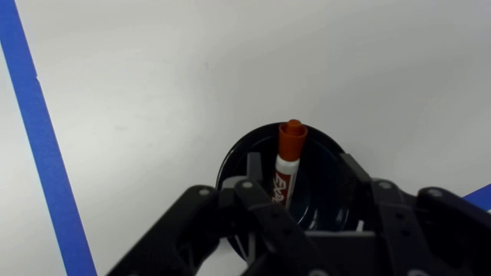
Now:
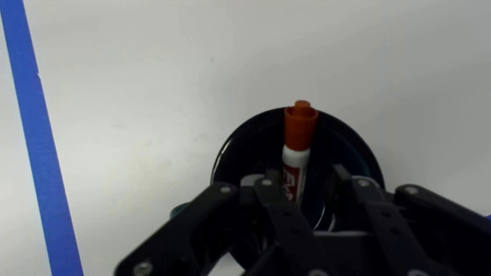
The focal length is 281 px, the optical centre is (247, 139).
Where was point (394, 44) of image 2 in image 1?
[374, 51]
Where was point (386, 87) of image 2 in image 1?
[365, 92]
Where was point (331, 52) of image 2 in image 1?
[317, 59]
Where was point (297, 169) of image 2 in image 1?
[289, 176]
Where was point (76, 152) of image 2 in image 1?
[79, 154]
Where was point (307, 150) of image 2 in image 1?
[297, 160]
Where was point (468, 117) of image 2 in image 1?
[434, 120]
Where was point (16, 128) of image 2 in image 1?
[19, 131]
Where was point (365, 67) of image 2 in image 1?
[347, 73]
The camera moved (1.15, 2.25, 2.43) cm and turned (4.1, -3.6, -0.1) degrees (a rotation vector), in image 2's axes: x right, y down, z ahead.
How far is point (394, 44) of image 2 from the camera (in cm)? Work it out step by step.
Match in image 1: (374, 51)
Lens distortion: small
With the camera's turn undone = (374, 51) rotated by (-4.1, 3.6, 0.1) degrees = (393, 71)
Parallax in y = 71 − 44 = 27 px
Pixels from centre = 71 − 139 = -68 px
Depth = (focal length × move down − pixels from centre × move ahead) ÷ parallax = (281 × 2.25 − (-68) × 2.43) ÷ 27 = (632.25 − (-165.24)) ÷ 27 = 797.49 ÷ 27 = 29.5 cm
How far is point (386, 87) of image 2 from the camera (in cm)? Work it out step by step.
Match in image 1: (365, 92)
Lens distortion: small
With the camera's turn undone = (365, 92) rotated by (-4.1, 3.6, 0.1) degrees = (385, 112)
Parallax in y = 112 − 87 = 25 px
Pixels from centre = 112 − 139 = -27 px
Depth = (focal length × move down − pixels from centre × move ahead) ÷ parallax = (281 × 2.25 − (-27) × 2.43) ÷ 25 = (632.25 − (-65.61)) ÷ 25 = 697.86 ÷ 25 = 27.9 cm
